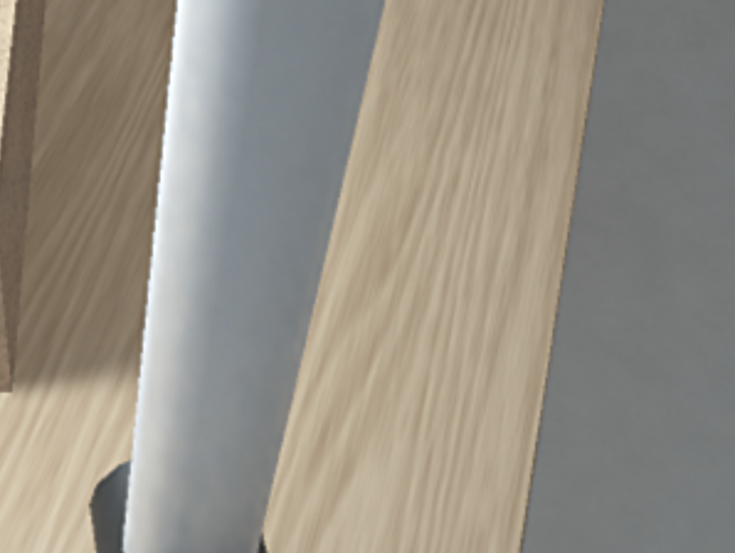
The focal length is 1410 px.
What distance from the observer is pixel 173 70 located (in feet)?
1.34

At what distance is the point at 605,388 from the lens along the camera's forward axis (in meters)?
1.80

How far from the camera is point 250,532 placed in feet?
1.89

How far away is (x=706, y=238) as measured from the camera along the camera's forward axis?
1998mm
